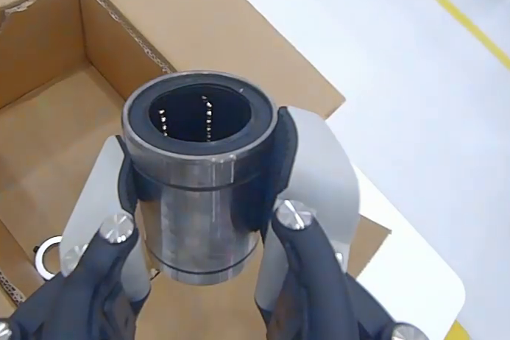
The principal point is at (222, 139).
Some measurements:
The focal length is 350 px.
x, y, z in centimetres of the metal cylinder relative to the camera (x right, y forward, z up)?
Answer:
(-0.5, 13.4, 0.4)
